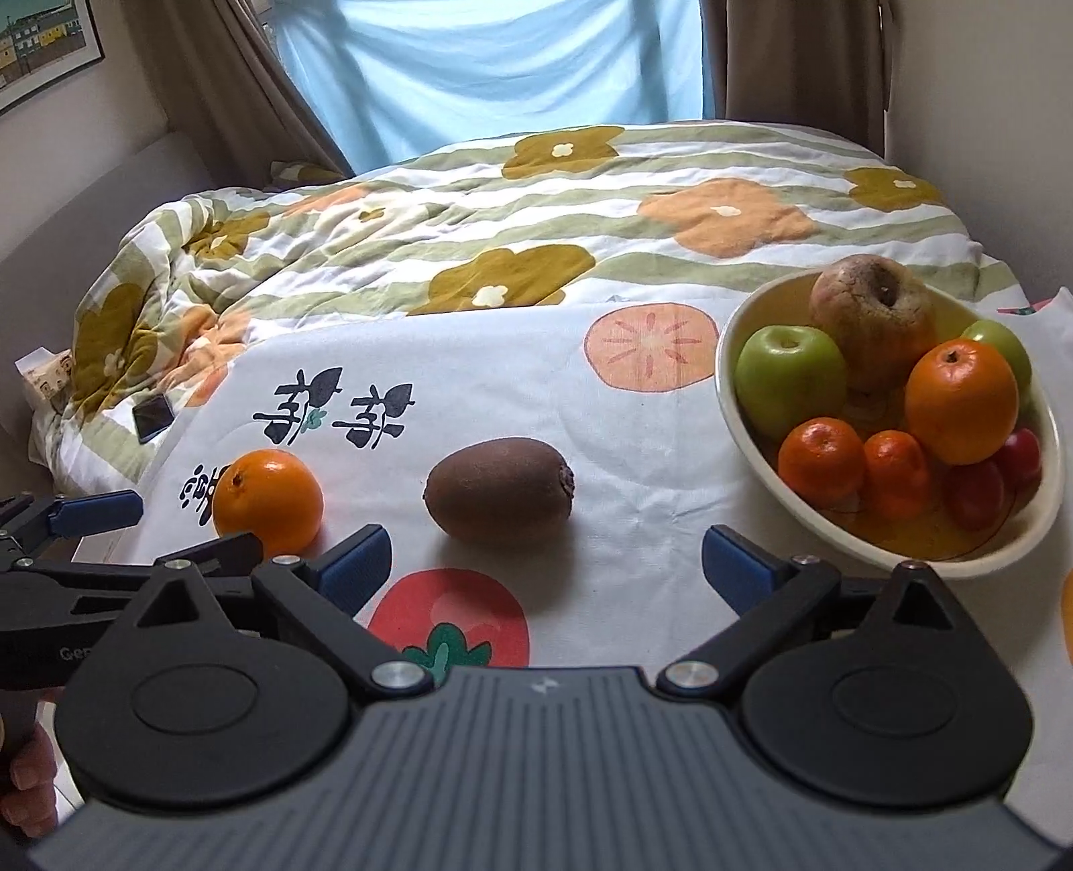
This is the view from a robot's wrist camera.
- How much jaw opening does the kiwi @ (501,491) require? (in cm) Round it. Reply in plain English.
- Maybe 5 cm.
- Which one is closer to the lens, the large orange @ (266,494) or the bowl @ (780,301), in this image? Reply in plain English.
- That's the large orange.
- how long is the kiwi @ (501,491)
(in cm) Round it. Reply in plain English.
- I make the kiwi @ (501,491) about 7 cm.
- Work out how far the bowl @ (780,301) is from the kiwi @ (501,491). (in cm) Round it. Reply in plain English.
- Best guess: 19 cm.
